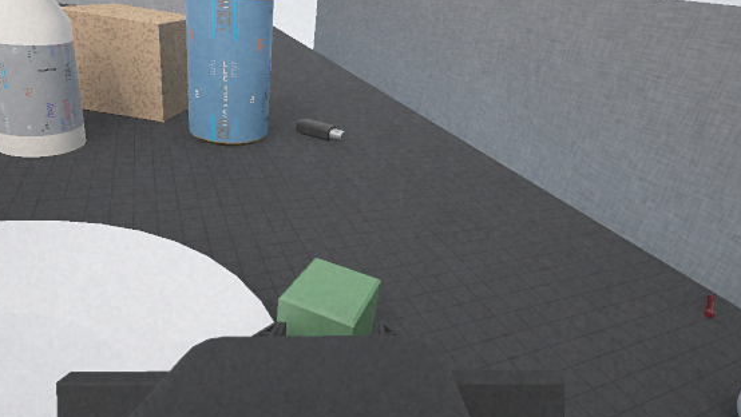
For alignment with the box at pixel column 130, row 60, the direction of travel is left.
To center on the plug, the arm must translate left.
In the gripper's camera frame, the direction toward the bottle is up.
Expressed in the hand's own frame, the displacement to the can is 9.0 centimetres left, 13.2 centimetres up and 19.0 centimetres forward.
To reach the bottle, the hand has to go left.
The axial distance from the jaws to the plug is 26.0 centimetres.
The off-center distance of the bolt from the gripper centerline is 20.4 centimetres right.
